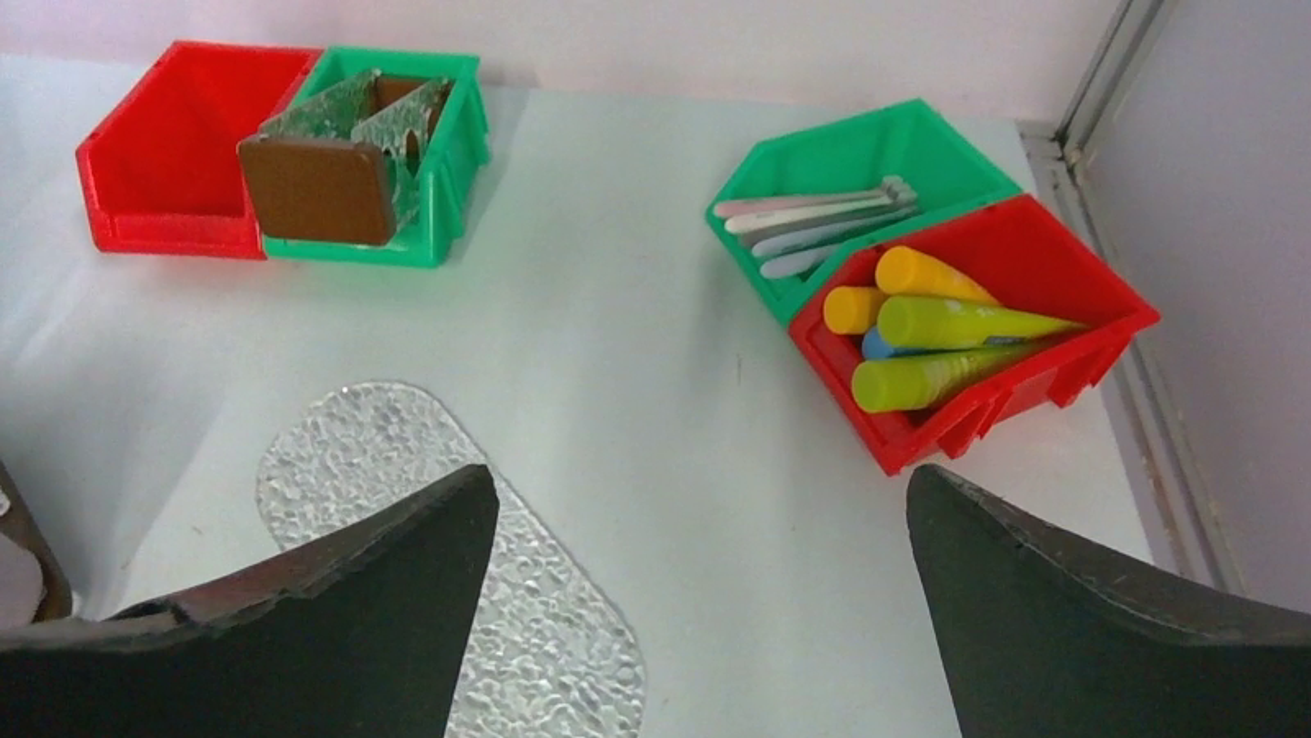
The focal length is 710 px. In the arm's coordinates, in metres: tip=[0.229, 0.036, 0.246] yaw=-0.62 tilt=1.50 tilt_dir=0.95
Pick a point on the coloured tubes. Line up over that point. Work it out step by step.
Coloured tubes: pixel (936, 337)
Where the gripper would land: (705, 718)
Offset right in the picture: about 0.129 m
Offset up in the picture: about 0.181 m
Picture right, in the arm's axes = (cos(yaw), sin(yaw)) = (cos(-0.62), sin(-0.62)) = (0.814, -0.581)
Picture up, in the arm's axes = (-sin(yaw), cos(yaw)) = (0.581, 0.814)
Move = offset right * picture right + offset up * picture up = 0.129 * (0.814, -0.581) + 0.181 * (0.581, 0.814) = (0.210, 0.072) m
Target = tip + move = (0.229, 0.036) + (0.210, 0.072) = (0.439, 0.108) m
Length of the move = sqrt(0.210^2 + 0.072^2) = 0.222 m
Already lined up (within 0.02 m)? 0.222 >= 0.02, so no
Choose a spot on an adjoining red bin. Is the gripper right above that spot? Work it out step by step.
Adjoining red bin: pixel (1067, 351)
Where the gripper would land: (705, 718)
Offset right in the picture: about 0.202 m
Offset up in the picture: about 0.173 m
Picture right, in the arm's axes = (cos(yaw), sin(yaw)) = (cos(-0.62), sin(-0.62)) = (0.814, -0.581)
Picture up, in the arm's axes = (-sin(yaw), cos(yaw)) = (0.581, 0.814)
Move = offset right * picture right + offset up * picture up = 0.202 * (0.814, -0.581) + 0.173 * (0.581, 0.814) = (0.265, 0.023) m
Target = tip + move = (0.229, 0.036) + (0.265, 0.023) = (0.494, 0.059) m
Length of the move = sqrt(0.265^2 + 0.023^2) = 0.266 m
Lined up (within 0.02 m)? 0.266 >= 0.02, so no
